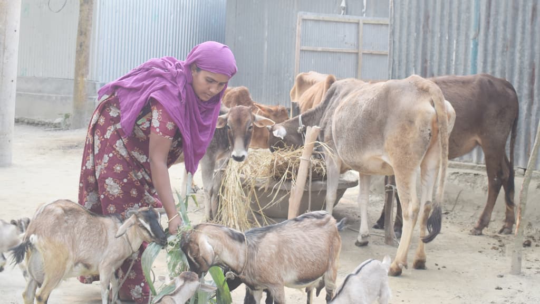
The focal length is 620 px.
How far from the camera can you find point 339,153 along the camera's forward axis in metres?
6.45

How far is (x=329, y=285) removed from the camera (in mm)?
3869

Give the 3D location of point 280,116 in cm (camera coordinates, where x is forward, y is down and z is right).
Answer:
(929, -54, 16)

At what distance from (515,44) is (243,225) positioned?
416 centimetres

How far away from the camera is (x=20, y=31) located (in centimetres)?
1694

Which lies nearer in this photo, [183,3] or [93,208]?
[93,208]

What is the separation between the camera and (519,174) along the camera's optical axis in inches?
305

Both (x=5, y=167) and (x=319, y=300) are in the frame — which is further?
(x=5, y=167)

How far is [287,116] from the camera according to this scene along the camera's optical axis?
934 cm

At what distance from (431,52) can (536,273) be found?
153 inches

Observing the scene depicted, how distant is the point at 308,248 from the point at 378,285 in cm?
47

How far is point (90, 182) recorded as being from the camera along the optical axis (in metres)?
4.21

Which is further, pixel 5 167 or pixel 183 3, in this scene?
pixel 183 3

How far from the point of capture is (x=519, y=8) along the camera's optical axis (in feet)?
25.1

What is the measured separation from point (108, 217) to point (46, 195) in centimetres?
425

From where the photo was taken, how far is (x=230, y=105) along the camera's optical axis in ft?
29.4

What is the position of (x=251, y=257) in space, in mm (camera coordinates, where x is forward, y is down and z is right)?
(3455, 594, -105)

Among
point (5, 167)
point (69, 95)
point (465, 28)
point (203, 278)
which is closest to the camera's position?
point (203, 278)

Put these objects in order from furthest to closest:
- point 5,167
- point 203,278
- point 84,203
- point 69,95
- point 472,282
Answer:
1. point 69,95
2. point 5,167
3. point 472,282
4. point 84,203
5. point 203,278

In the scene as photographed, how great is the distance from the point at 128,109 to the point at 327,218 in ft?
4.72

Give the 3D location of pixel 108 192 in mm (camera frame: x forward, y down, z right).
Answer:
(4090, 268, -1075)

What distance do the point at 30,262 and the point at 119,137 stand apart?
0.94 metres

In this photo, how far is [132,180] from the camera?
409cm
